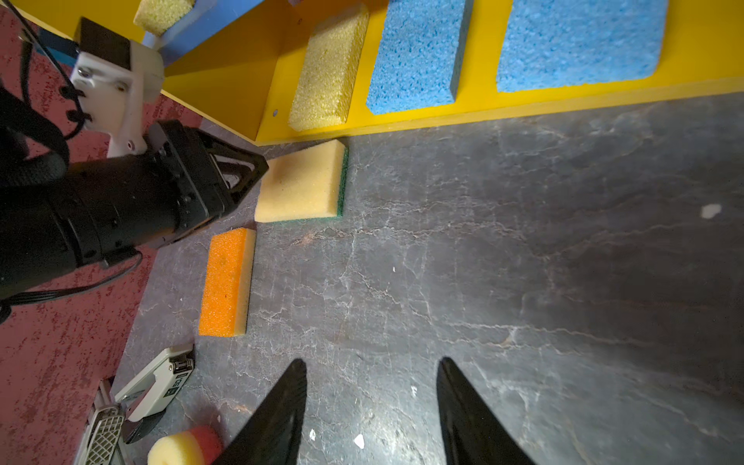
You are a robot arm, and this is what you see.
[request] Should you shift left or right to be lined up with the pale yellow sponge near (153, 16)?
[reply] left
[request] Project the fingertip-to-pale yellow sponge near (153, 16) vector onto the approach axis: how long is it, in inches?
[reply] 6.9 inches
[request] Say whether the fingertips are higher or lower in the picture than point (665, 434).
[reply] higher
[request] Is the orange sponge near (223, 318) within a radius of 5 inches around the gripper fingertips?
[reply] no
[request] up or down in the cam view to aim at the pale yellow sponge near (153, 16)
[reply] up
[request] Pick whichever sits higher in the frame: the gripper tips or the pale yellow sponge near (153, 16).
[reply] the pale yellow sponge near (153, 16)
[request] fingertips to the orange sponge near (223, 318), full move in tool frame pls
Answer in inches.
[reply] left by 6.4 inches; down by 5.0 inches; forward by 6.1 inches
